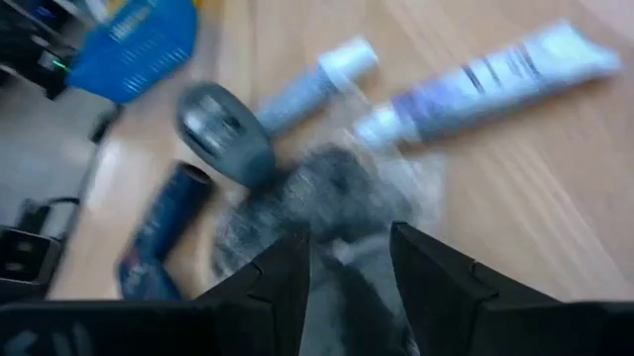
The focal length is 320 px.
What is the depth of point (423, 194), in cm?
14.5
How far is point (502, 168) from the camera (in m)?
0.139
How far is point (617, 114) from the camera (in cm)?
12.5
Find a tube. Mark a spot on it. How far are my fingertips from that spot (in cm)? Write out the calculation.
Where the fingertips would meet: at (350, 234), depth ≈ 10.9 cm
Tube: at (556, 59), depth ≈ 12.8 cm
Forward = object depth - fingertip depth = 12.8 - 10.9 = 1.9 cm
Right of the fingertips ≈ 8.5 cm
Down from the fingertips ≈ -6.7 cm
Distance = √(forward² + right² + down²) = √(1.9² + 8.5² + (-6.7)²) = 11.0 cm
